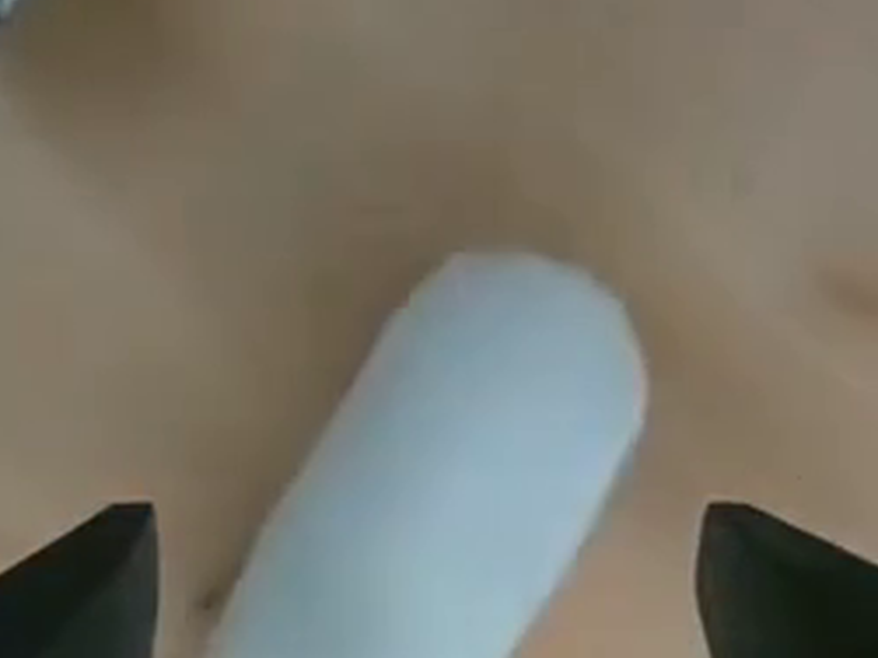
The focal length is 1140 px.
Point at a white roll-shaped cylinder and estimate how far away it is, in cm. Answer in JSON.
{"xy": [404, 572], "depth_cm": 13.1}
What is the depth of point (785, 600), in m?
0.091
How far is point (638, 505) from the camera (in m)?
0.146
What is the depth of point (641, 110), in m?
0.137
